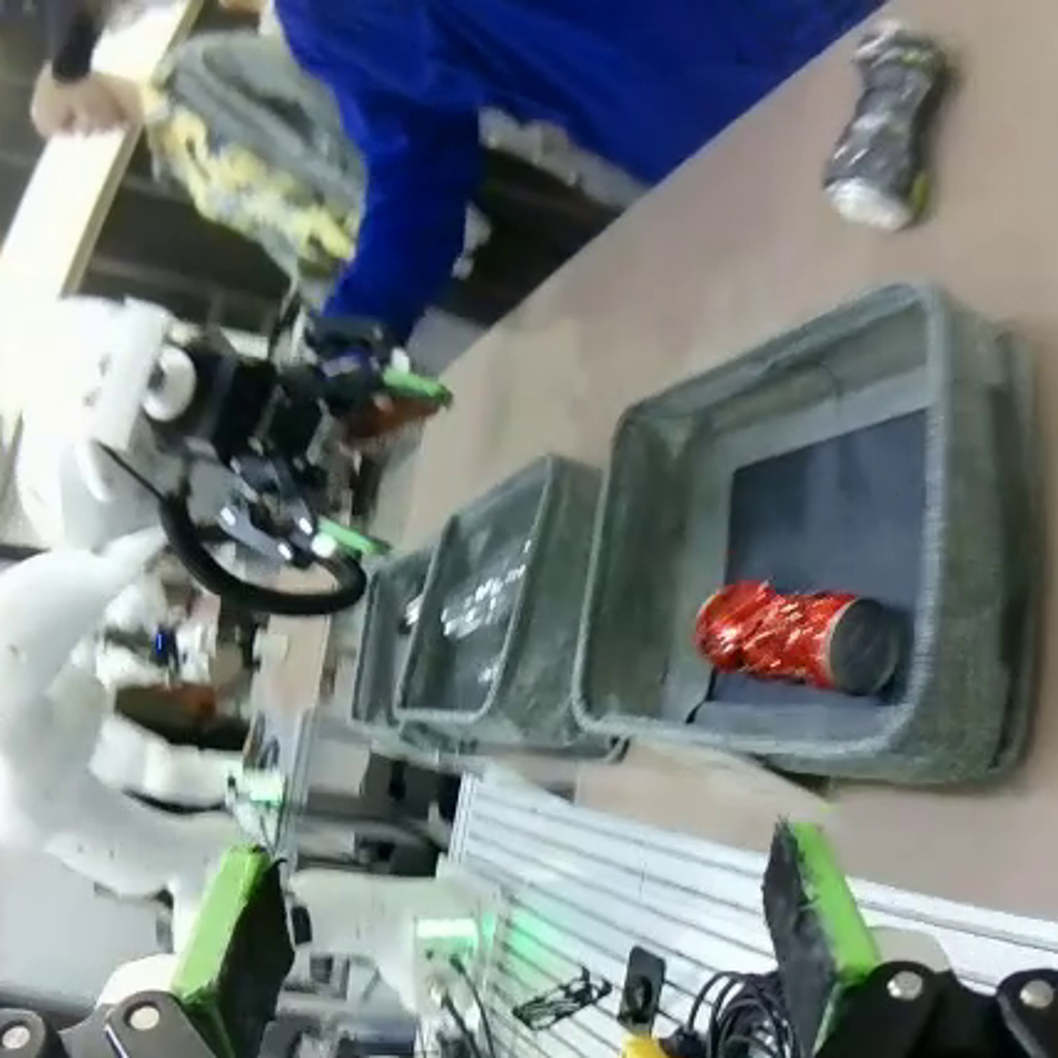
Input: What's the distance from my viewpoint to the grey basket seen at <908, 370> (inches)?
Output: Around 17.6 inches
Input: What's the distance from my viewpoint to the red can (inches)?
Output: Around 16.5 inches
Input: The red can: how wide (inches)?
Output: Around 1.9 inches
